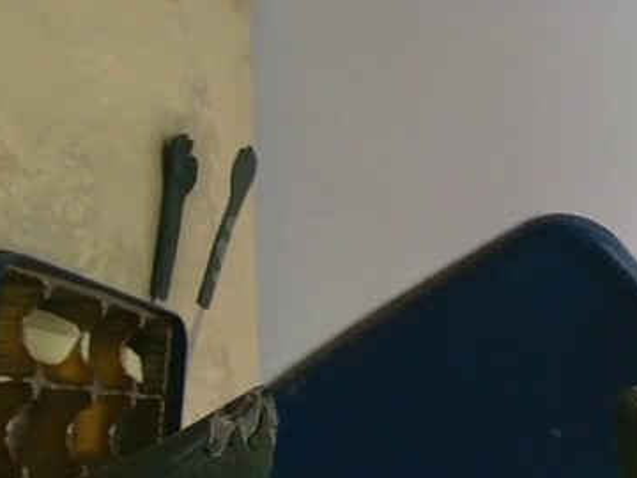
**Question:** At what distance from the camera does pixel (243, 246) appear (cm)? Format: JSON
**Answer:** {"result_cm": 76.5}

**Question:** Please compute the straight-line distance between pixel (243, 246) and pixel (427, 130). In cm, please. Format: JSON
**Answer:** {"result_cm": 21.8}

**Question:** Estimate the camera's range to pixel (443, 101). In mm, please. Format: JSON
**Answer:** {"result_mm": 782}

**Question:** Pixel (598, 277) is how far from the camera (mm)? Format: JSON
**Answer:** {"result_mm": 214}

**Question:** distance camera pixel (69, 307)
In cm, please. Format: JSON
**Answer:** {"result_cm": 38.5}

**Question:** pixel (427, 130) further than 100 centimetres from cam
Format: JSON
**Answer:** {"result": false}

